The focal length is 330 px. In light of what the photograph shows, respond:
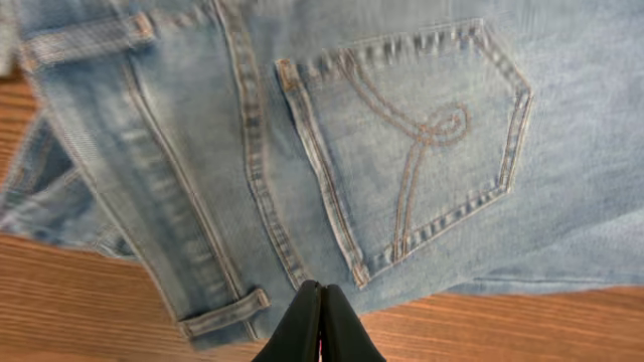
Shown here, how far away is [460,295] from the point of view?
0.23m

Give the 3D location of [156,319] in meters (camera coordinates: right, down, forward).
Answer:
(-0.110, 0.090, 0.213)

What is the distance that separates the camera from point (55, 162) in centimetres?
19.3

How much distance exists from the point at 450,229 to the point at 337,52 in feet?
0.46

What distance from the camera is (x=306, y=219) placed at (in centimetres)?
21.2

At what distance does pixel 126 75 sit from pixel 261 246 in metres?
0.13

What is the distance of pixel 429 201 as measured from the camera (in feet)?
0.73

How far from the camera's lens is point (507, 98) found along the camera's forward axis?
223mm

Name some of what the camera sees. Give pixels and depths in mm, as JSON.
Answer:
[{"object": "stitched back pocket", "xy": [413, 140], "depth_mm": 218}]

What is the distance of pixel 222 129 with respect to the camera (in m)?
0.20

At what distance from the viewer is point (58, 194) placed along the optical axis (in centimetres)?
19.6

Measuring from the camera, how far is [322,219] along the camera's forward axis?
0.21 m

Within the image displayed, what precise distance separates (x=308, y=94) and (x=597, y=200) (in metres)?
0.23

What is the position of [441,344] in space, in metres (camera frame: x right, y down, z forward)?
(0.086, 0.118, 0.236)

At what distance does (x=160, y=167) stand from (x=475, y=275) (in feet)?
0.73
